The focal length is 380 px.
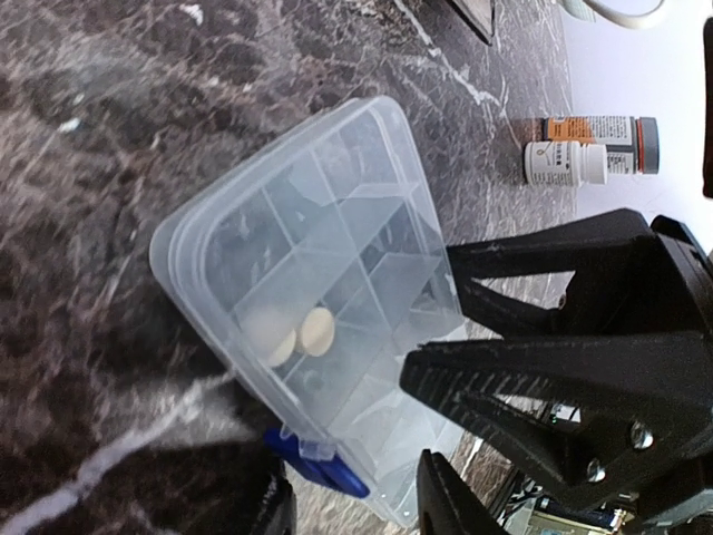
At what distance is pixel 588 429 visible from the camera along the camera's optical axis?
0.293ft

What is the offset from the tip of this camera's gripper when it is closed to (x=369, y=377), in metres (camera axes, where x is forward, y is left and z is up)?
(0.004, -0.003, 0.026)

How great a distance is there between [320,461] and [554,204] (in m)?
0.369

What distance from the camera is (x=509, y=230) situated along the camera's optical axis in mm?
228

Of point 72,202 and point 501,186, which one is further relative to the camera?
point 501,186

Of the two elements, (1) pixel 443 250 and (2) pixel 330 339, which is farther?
(1) pixel 443 250

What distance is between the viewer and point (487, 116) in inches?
7.35

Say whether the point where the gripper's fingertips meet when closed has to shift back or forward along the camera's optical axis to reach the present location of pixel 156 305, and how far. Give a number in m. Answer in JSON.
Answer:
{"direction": "back", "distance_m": 0.026}

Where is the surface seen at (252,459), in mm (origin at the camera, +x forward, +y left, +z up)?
(87, 24, -49)

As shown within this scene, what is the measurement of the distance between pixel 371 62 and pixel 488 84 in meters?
0.114

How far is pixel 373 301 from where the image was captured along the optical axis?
0.317 feet

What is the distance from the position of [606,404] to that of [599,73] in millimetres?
674

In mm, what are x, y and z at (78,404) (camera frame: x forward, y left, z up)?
(55, 49, -24)

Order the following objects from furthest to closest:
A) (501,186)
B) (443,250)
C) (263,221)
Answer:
(501,186), (443,250), (263,221)

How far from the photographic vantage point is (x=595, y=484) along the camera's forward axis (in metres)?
0.079

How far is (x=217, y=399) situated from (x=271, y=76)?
7.5 centimetres

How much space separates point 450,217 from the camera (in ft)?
0.518

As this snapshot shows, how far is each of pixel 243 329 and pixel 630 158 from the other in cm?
33.3

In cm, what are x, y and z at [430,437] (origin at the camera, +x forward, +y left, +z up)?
(12.0, -2.8, -5.7)

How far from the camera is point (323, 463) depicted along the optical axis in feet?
0.251

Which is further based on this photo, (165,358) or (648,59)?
(648,59)

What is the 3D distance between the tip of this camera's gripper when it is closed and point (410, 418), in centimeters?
2.6

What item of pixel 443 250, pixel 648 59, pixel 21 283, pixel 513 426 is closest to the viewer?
pixel 21 283

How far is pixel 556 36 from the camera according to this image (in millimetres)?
396

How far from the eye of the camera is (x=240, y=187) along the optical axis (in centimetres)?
6.1

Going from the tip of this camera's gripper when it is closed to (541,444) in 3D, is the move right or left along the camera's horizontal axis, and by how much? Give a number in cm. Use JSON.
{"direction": "right", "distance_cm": 5.2}

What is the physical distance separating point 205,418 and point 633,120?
362 millimetres
